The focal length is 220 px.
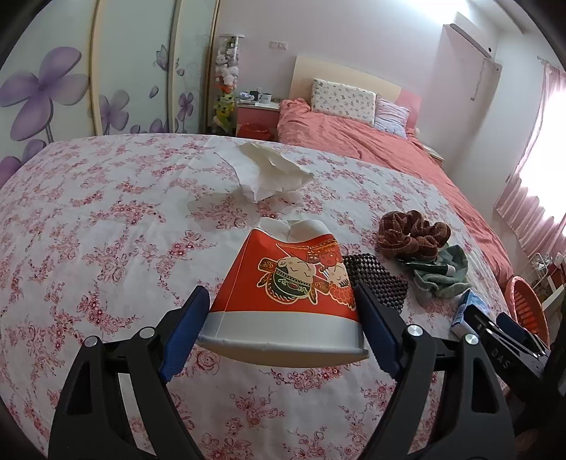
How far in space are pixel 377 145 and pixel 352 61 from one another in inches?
44.77

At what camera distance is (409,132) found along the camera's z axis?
6.579 feet

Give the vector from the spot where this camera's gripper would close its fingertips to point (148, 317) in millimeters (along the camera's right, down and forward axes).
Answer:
(-107, 35, 11)

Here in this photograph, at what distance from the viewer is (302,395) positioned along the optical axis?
124 mm

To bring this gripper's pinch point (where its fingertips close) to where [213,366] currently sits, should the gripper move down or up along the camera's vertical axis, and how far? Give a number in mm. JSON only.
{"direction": "down", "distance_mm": 62}

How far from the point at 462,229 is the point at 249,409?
0.475m

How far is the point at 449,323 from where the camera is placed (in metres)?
0.180

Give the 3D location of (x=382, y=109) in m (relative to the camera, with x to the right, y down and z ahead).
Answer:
(1.057, -1.276, 1.875)

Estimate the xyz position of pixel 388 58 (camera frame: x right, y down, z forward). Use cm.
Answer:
(115.8, -187.8, 160.7)

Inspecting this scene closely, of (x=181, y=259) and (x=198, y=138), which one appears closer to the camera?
(x=181, y=259)

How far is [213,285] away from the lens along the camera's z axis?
17.8 centimetres

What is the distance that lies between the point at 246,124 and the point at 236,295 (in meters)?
2.101

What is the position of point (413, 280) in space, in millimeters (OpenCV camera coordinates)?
(155, 59, 220)

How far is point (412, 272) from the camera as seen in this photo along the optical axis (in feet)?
0.755

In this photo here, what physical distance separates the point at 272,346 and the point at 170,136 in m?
0.460

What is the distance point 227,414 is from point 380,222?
26.6 cm

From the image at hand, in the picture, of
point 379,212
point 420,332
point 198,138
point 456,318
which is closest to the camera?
point 420,332

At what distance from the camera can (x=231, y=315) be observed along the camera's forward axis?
86mm

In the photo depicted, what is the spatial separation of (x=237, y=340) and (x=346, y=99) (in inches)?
89.03

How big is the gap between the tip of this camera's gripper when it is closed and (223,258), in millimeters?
89

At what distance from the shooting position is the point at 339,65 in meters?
1.697

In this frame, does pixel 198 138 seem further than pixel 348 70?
No

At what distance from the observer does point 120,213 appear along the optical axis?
8.36 inches

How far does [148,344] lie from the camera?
60mm

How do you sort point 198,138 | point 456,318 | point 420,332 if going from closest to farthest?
point 420,332
point 456,318
point 198,138

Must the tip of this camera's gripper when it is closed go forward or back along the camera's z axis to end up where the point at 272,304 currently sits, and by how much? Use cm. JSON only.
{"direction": "back", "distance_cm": 4.3}

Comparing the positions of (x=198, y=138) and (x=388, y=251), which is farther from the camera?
(x=198, y=138)
